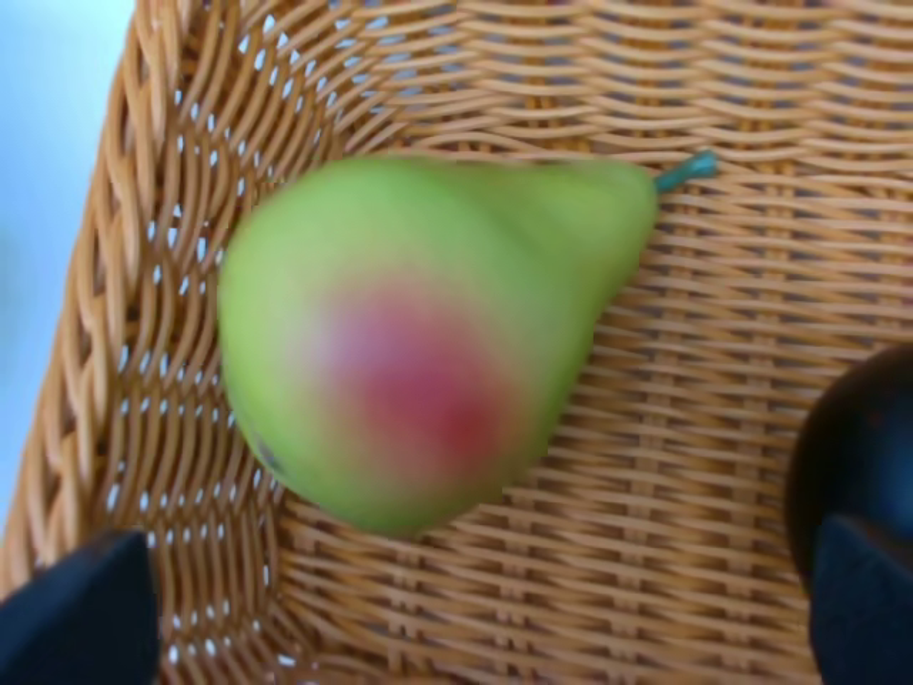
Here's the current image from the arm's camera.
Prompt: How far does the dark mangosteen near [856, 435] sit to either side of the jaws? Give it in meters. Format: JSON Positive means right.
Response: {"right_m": 0.065}

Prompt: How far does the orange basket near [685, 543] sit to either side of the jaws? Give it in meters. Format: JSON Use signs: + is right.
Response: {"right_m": 0.048}

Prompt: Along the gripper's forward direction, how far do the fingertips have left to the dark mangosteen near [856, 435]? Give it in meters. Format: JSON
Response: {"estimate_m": 0.034}

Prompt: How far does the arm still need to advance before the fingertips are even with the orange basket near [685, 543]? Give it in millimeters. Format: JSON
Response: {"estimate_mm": 65}

